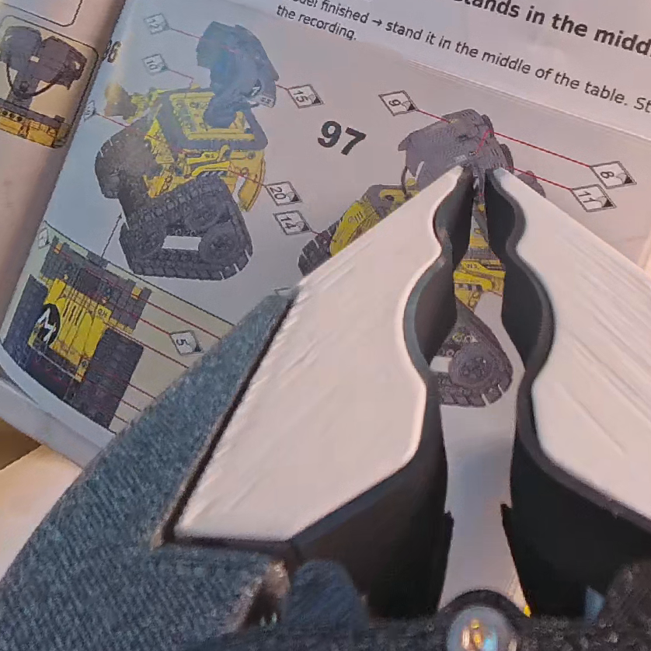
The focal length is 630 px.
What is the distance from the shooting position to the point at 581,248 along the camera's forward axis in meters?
0.097

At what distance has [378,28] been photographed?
16.6 centimetres

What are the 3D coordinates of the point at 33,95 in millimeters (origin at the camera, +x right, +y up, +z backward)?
(-88, 76, -220)

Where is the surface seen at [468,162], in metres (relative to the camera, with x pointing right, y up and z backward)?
(0.037, 0.042, -0.150)

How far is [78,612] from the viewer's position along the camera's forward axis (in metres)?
0.069

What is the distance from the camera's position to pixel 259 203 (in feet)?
0.580

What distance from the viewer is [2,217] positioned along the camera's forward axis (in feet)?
0.752

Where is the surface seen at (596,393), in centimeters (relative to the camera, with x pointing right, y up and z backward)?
(3.4, -0.8, -7.5)

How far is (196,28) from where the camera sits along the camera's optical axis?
0.190 metres

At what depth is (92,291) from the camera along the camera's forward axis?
0.666ft

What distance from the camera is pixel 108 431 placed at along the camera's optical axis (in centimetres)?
19.6

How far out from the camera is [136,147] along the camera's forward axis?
0.199 metres
